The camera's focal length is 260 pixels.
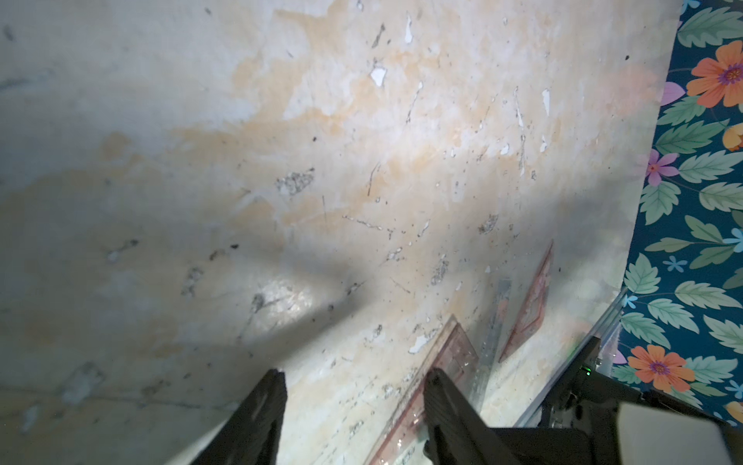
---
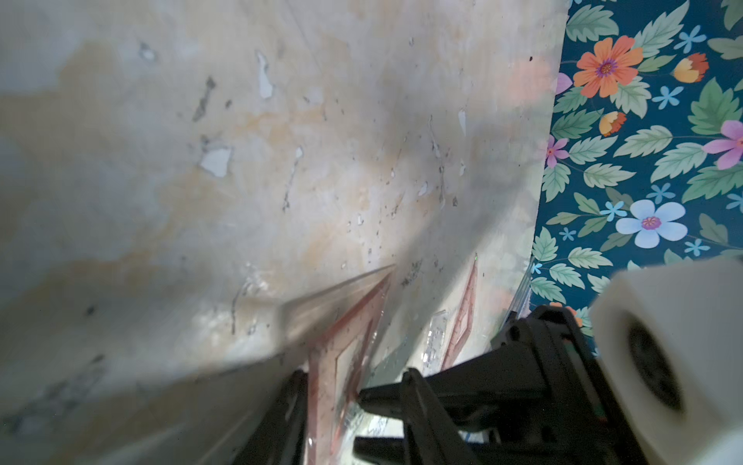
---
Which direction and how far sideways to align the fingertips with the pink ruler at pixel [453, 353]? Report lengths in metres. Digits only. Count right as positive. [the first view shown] 0.066
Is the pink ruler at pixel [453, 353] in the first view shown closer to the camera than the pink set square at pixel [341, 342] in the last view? No
